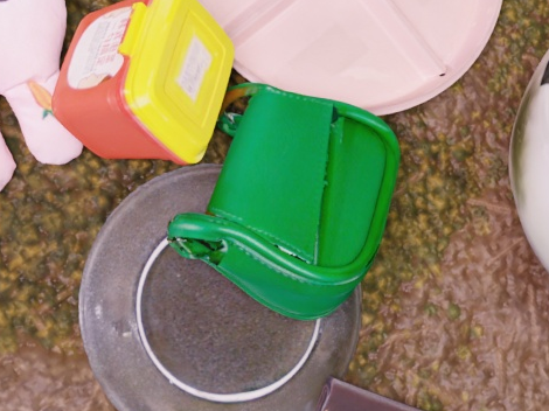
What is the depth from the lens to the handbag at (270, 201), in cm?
63.4
